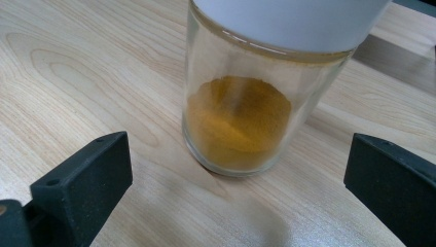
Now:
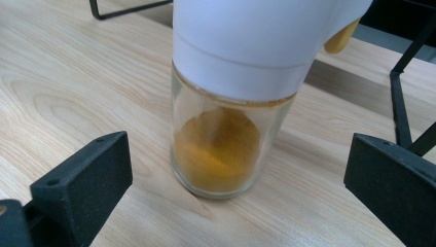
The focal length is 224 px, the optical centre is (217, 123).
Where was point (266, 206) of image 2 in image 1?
[290, 187]
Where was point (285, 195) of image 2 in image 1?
[311, 176]
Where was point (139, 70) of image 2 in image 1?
[149, 27]
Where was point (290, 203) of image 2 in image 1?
[317, 185]
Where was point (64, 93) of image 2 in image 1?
[64, 49]
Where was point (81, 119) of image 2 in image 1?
[83, 79]
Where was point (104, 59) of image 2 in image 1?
[110, 13]
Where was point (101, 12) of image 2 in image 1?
out of view
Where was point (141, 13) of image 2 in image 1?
out of view
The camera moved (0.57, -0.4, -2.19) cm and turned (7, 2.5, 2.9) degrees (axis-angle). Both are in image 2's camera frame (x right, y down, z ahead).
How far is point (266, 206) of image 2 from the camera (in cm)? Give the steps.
In image 1: (290, 187)
Lens distortion: small
Corrected for the turn = (290, 187) rotated by (-7, -2.5, -2.9) degrees = (286, 213)
Shift in x = 286 - 266 = 20 px
Pixels from centre = 286 - 217 = 69 px
Depth = (focal length · move right - pixels from centre · move ahead) / shift = (224 · 0.57 - 69 · (-2.19)) / 20 = (127.68 - (-151.11)) / 20 = 278.79 / 20 = 13.9 cm
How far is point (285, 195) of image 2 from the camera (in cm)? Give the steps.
In image 1: (311, 176)
Lens distortion: small
Corrected for the turn = (311, 176) rotated by (-7, -2.5, -2.9) degrees = (306, 200)
Shift in x = 306 - 285 = 21 px
Pixels from centre = 306 - 217 = 89 px
Depth = (focal length · move right - pixels from centre · move ahead) / shift = (224 · 0.57 - 89 · (-2.19)) / 21 = (127.68 - (-194.91)) / 21 = 322.59 / 21 = 15.4 cm
